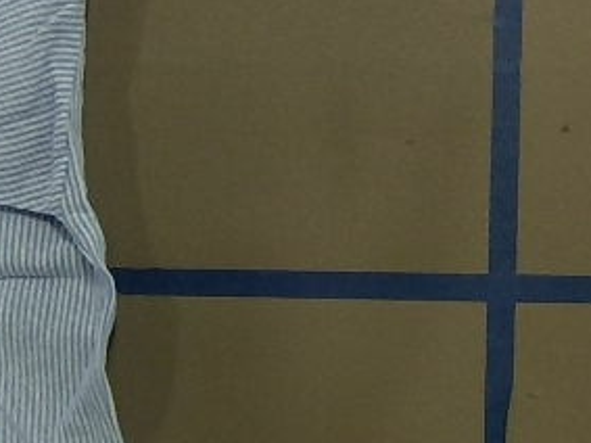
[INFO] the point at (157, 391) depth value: 0.347 m
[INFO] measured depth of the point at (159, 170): 0.350 m
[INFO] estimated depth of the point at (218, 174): 0.349 m
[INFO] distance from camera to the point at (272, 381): 0.346 m
